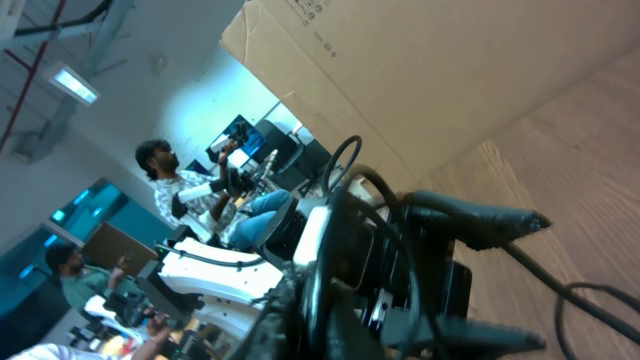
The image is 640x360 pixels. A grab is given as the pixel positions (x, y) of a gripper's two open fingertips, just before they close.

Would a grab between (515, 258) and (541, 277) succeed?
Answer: Yes

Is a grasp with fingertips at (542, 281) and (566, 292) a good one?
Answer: No

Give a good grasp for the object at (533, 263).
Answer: [[544, 294], [564, 279]]

